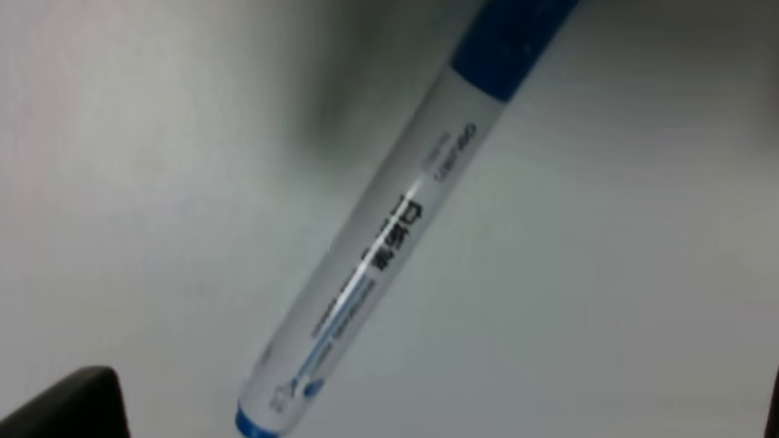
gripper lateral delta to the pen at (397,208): left by 0.007 meters
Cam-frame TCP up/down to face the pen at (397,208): up
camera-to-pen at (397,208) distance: 0.168 meters
